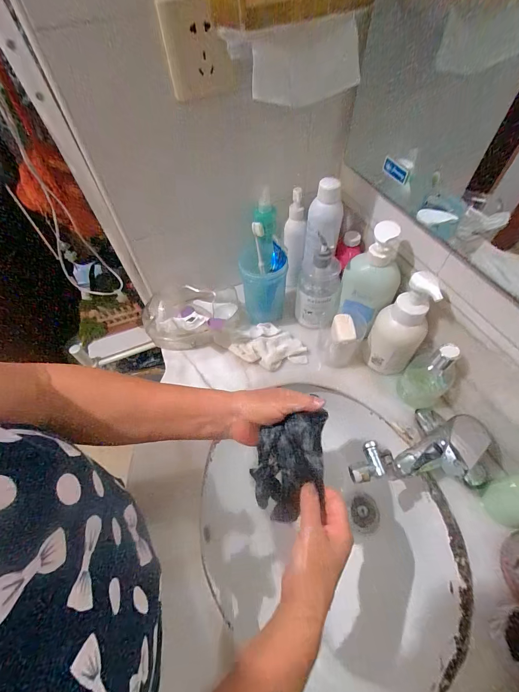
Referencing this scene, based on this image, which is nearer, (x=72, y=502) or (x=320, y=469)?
(x=72, y=502)

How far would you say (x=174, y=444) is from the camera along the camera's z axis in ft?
1.601

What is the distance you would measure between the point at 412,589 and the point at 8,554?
540 millimetres

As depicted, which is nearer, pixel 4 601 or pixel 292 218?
pixel 4 601

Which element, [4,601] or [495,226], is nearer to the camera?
[4,601]

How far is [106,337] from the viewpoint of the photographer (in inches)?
43.73

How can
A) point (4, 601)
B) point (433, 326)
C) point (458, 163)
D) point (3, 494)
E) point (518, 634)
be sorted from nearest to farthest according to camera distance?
point (4, 601)
point (3, 494)
point (518, 634)
point (433, 326)
point (458, 163)

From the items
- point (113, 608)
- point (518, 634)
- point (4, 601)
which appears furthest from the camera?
point (518, 634)

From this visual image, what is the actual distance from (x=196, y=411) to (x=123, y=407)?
8.0 cm

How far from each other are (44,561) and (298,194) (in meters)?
0.572

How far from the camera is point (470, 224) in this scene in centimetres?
73.1

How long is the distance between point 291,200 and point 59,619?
0.593 meters

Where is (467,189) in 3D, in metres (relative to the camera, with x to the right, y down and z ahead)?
(0.521, -0.393, 0.761)

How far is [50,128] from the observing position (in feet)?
1.709

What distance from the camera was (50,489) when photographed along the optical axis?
22.5 cm

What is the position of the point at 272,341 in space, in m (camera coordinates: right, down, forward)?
(0.025, -0.008, 0.582)

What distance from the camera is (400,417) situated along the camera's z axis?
0.520m

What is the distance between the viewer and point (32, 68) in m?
0.444

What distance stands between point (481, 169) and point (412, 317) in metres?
0.573

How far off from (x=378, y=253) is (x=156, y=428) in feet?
1.333

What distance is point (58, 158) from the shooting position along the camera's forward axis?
572mm

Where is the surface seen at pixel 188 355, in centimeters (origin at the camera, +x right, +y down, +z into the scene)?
(-13.9, 1.9, 59.4)

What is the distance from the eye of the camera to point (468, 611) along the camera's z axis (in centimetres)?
37.5
